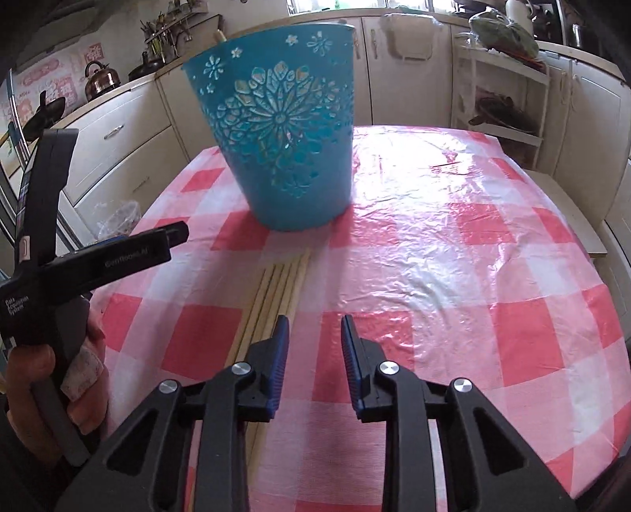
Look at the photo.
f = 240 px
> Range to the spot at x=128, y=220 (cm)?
68.7 cm
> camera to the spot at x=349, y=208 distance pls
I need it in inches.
8.6 in
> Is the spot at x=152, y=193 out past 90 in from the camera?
Nope
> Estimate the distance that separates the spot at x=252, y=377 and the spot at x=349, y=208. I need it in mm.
178 mm
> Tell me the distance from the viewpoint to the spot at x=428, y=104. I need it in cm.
81.5 cm
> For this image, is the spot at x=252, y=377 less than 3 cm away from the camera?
Nope
